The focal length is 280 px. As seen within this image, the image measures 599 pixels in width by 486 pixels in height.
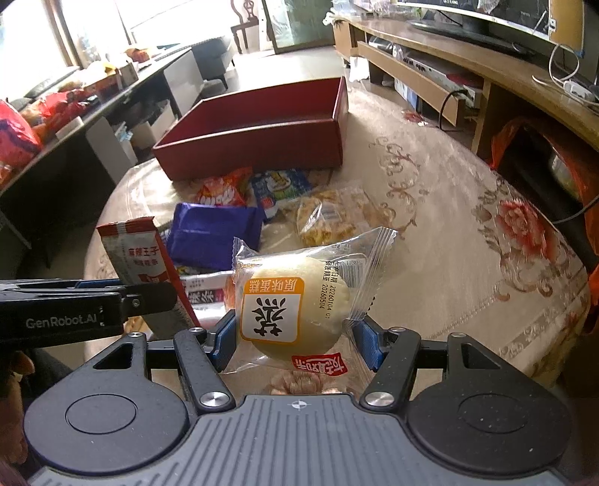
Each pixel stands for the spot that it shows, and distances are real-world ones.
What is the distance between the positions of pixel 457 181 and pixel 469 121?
0.23 m

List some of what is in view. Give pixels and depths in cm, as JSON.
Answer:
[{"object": "wrapped round cake", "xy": [295, 303], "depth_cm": 11.1}]

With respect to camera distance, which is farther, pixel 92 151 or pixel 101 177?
pixel 101 177

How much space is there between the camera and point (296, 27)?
209.2 cm

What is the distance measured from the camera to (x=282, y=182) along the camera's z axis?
328 millimetres

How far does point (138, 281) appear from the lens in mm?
172

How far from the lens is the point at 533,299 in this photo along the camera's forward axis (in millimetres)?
196

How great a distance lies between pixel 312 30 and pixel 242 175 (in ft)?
9.06

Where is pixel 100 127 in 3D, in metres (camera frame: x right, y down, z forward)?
(-0.525, -0.331, 0.547)

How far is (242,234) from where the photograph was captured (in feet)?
0.93

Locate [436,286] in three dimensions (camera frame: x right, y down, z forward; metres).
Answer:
(0.124, 0.031, 0.230)

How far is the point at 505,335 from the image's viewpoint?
0.19m

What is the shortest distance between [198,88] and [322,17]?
171.7 cm

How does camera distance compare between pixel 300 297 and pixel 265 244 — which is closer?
pixel 300 297

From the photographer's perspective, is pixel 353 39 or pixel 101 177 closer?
pixel 101 177

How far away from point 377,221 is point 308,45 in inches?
109.45

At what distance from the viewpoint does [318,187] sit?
0.33 m

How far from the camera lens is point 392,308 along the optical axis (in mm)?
227
